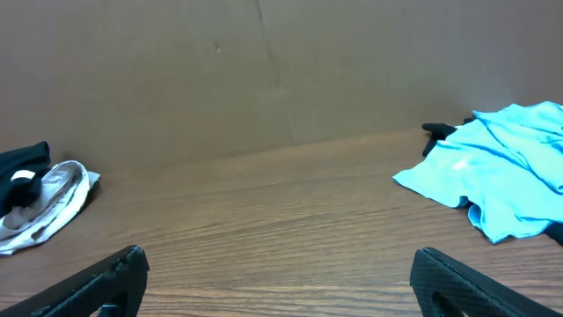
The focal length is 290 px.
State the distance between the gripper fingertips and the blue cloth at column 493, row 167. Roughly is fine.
Distance is 16 inches.
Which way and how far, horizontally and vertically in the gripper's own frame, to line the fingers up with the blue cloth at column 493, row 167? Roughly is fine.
Move the gripper 11 inches right and 4 inches down.
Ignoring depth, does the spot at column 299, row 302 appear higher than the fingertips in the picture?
No.
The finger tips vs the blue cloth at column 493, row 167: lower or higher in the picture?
The finger tips are lower in the picture.
